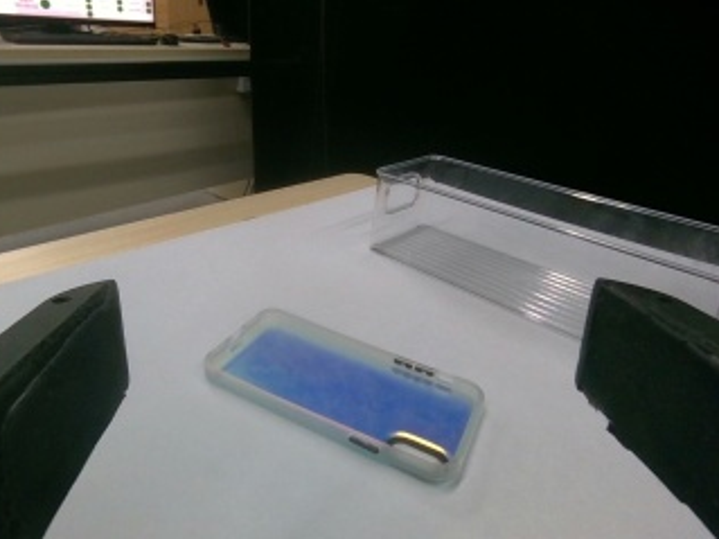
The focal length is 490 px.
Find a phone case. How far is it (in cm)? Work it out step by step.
Position in the image: (341, 389)
Edges: (232, 336), (473, 443)
Size in the image = sqrt((473 - 232)**2 + (443 - 336)**2) = 264 px
Real size ~ 14.9 cm
Depth = focal length * real size / size in the image = 490 * 14.9 / 264 = 27.7 cm
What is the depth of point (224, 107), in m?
1.770
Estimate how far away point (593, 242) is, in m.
0.307
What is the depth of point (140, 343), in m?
0.302
